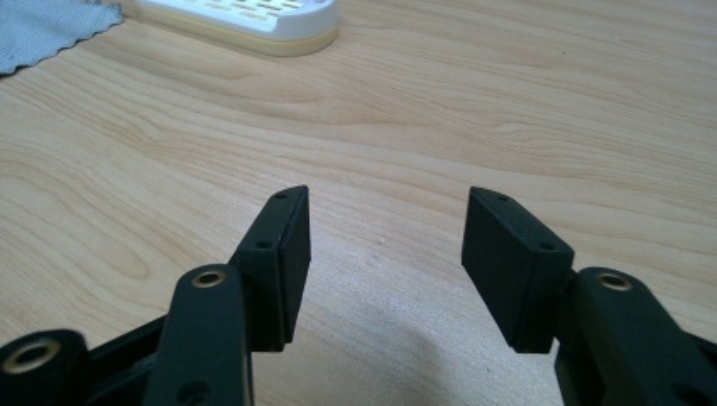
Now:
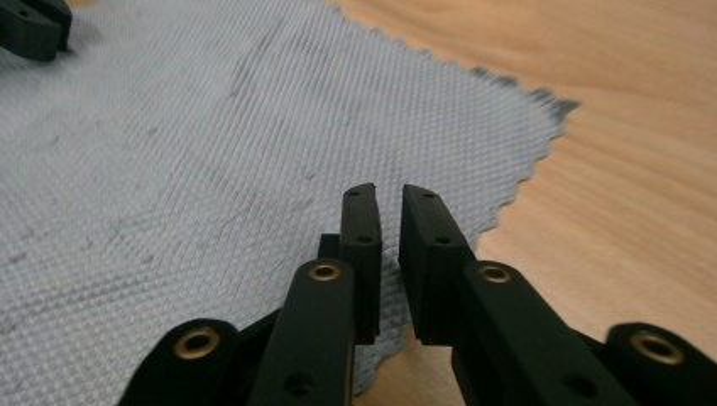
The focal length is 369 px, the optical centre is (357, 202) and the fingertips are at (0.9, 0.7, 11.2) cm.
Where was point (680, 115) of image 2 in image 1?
[422, 135]
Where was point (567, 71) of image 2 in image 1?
[341, 113]
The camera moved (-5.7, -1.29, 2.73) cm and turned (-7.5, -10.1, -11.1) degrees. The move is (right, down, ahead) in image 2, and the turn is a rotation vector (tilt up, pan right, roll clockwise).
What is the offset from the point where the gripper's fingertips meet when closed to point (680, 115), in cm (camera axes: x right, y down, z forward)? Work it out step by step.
Match in image 1: (422, 135)
Lens distortion: small
With the camera's turn undone = (422, 135) rotated by (7.5, 10.1, 11.1) degrees = (513, 101)
Shift in x = 513 - 680 = -167 px
Pixels from centre = 513 - 357 = 156 px
Depth = (focal length × move right - pixels from centre × move ahead) / shift = (369 × (-5.7) - 156 × 2.73) / (-167) = (-2103.3 - 425.88) / (-167) = -2529.18 / (-167) = 15.1 cm
Right of the camera ≈ 13.4 cm
Down from the camera ≈ -3.6 cm
From the fingertips = (right, down, depth) - fingertips = (13.4, -3.6, 15.1) - (0.9, 0.7, 11.2) = (12.5, -4.3, 3.9) cm
Between the fingers? no
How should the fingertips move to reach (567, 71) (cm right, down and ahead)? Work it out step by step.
Match in image 1: (341, 113)
Lens distortion: small
With the camera's turn undone = (341, 113) rotated by (7.5, 10.1, 11.1) degrees = (430, 64)
Shift in x = 430 - 567 = -137 px
Pixels from centre = 430 - 357 = 73 px
Depth = (focal length × move right - pixels from centre × move ahead) / shift = (369 × (-5.7) - 73 × 2.73) / (-137) = (-2103.3 - 199.29) / (-137) = -2302.59 / (-137) = 16.8 cm
Right of the camera = (x - centre x) × depth / focal length = (567 - 357) × 16.8 / 369 = 9.6 cm
Down from the camera = (y - centre y) × depth / focal length = (71 - 202) × 16.8 / 369 = -6.0 cm
From the fingertips = (right, down, depth) - fingertips = (9.6, -6.0, 16.8) - (0.9, 0.7, 11.2) = (8.7, -6.7, 5.6) cm
Between the fingers? no
